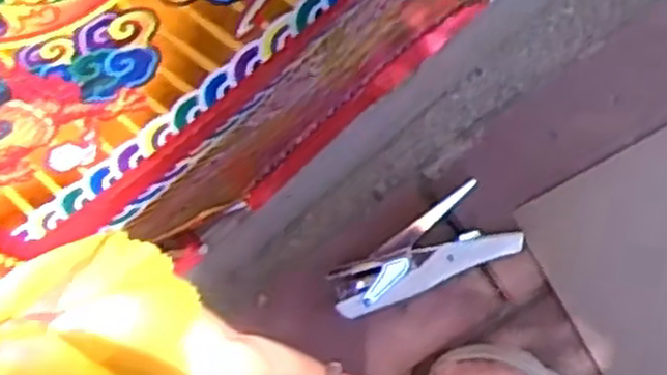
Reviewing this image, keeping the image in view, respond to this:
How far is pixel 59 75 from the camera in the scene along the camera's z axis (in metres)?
0.282

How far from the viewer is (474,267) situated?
0.653m

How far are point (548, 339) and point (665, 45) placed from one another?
262 millimetres

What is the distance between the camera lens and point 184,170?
36.6 cm

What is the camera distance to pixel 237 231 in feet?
2.059

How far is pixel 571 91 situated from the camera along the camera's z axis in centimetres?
65.6

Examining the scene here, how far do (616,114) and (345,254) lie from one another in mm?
258

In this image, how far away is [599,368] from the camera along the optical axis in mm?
640

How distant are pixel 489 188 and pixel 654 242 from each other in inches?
5.68

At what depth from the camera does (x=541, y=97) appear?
661mm

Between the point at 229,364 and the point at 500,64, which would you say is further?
the point at 500,64

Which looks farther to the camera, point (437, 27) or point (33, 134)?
point (437, 27)

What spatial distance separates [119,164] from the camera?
0.335 meters

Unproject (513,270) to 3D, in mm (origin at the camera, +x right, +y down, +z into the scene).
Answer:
(154, 71, 659)

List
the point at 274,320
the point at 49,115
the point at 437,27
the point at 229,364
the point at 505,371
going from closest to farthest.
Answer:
the point at 49,115 → the point at 229,364 → the point at 437,27 → the point at 505,371 → the point at 274,320

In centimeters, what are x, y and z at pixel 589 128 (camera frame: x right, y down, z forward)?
(21.5, -4.9, 65.3)

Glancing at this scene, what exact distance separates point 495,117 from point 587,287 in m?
0.164

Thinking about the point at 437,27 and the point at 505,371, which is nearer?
the point at 437,27

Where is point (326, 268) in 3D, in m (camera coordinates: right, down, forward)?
(-0.005, 0.073, 0.695)

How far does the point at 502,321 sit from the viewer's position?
67.3 centimetres

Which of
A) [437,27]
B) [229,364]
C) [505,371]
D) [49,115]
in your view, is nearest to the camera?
[49,115]

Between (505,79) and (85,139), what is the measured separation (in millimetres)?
429

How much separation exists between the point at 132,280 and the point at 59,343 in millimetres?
55
